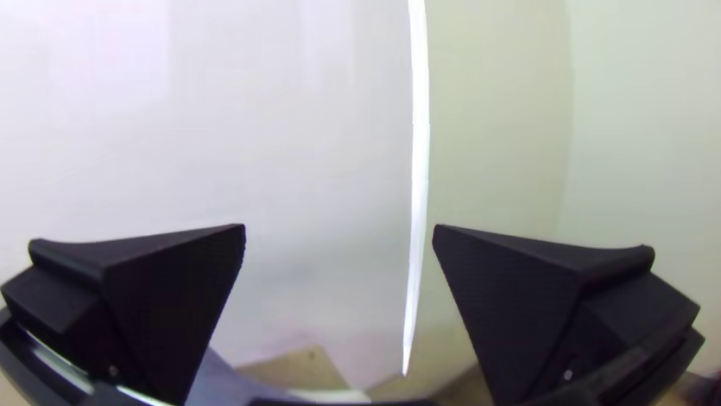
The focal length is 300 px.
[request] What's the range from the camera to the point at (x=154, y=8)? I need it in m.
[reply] 0.255
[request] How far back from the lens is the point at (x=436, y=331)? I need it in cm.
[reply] 77.3
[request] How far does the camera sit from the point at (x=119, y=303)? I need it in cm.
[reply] 4.3
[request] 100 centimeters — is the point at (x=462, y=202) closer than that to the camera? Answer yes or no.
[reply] yes
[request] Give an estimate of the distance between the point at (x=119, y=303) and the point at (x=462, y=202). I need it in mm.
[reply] 671
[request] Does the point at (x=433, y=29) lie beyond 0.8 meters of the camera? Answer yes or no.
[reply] no
